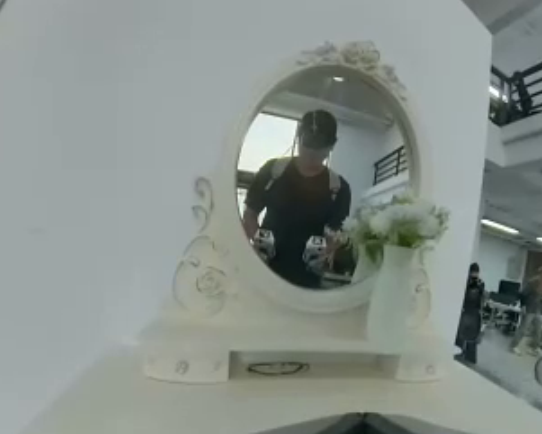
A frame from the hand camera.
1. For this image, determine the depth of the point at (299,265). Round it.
61 centimeters
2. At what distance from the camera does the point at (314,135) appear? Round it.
64 centimeters
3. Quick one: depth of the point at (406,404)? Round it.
39 centimeters
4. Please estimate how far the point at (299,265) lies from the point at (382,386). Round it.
32 centimeters
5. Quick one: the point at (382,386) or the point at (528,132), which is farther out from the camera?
The point at (528,132)
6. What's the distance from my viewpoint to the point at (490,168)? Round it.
220 centimeters
